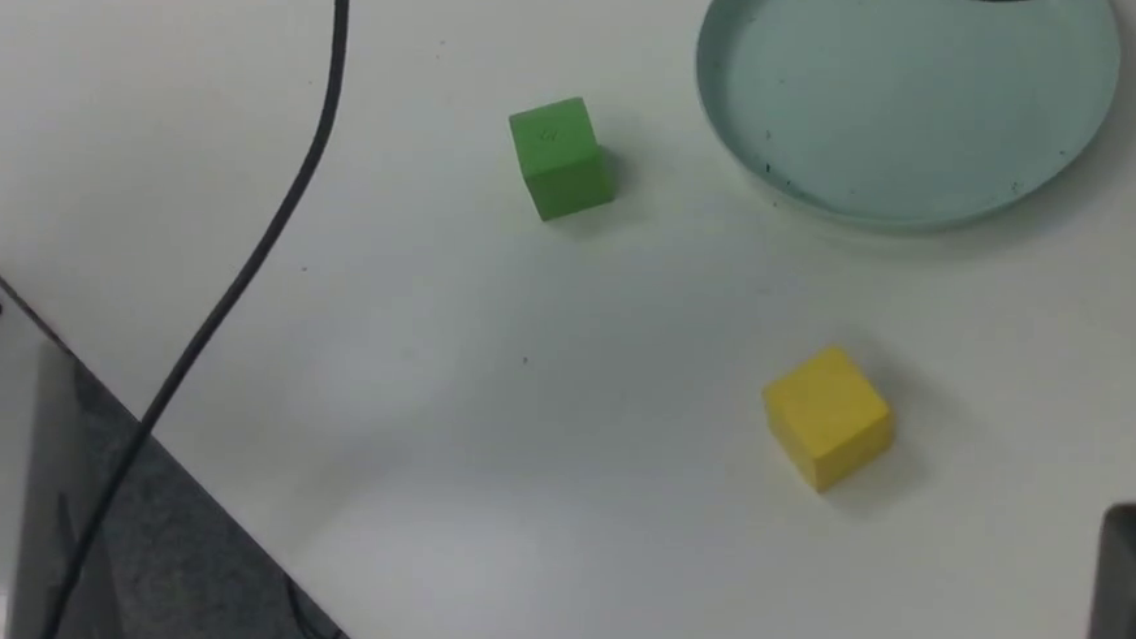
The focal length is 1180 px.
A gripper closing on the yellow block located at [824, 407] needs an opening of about 0.04 m.
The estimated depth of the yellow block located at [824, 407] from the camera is 0.44 m.
